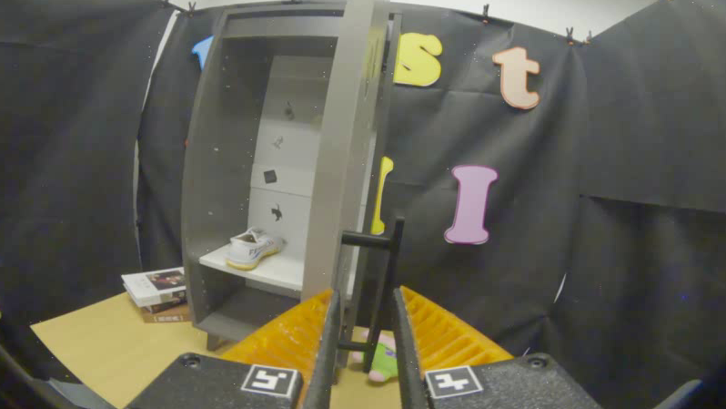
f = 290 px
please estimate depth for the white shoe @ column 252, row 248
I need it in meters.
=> Approx. 0.60 m
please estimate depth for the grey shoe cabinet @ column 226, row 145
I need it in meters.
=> Approx. 0.64 m
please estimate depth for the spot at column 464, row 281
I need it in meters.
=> Approx. 1.01 m
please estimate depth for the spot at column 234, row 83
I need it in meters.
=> Approx. 0.60 m
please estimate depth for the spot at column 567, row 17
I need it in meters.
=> Approx. 0.87 m
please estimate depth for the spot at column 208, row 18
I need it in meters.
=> Approx. 0.92 m
